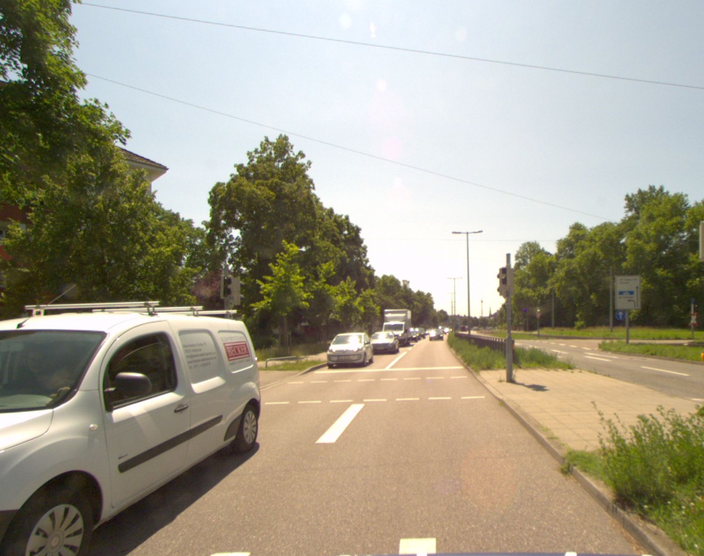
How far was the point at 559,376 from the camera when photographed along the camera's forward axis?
466 inches

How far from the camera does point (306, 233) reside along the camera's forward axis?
1612 inches

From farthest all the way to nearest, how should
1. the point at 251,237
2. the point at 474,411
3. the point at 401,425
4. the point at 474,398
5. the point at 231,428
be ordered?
1. the point at 251,237
2. the point at 474,398
3. the point at 474,411
4. the point at 401,425
5. the point at 231,428

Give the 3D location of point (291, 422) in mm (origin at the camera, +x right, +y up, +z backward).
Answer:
(-1049, -2650, -8077)

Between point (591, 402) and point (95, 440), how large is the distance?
7.89 metres

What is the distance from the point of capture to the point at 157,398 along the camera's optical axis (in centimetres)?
421

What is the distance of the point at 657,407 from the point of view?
723 cm

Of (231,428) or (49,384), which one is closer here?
(49,384)

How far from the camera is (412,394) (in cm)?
1070

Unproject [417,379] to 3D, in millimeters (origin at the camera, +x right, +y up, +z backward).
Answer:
(2200, -3278, -13832)

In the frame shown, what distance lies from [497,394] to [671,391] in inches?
174

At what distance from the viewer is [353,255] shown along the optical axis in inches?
2436

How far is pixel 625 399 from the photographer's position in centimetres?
805

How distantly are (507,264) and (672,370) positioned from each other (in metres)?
8.92

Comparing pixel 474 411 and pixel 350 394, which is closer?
pixel 474 411

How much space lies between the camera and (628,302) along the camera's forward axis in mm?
24576

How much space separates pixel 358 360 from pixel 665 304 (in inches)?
2802

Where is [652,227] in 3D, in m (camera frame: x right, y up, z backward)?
(52.32, 8.96, -70.67)

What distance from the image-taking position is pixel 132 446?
3582 mm

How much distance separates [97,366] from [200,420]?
4.40 feet

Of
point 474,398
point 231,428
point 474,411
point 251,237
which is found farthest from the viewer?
point 251,237

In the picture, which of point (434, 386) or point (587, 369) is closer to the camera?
point (434, 386)

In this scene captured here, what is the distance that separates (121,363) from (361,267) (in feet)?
190
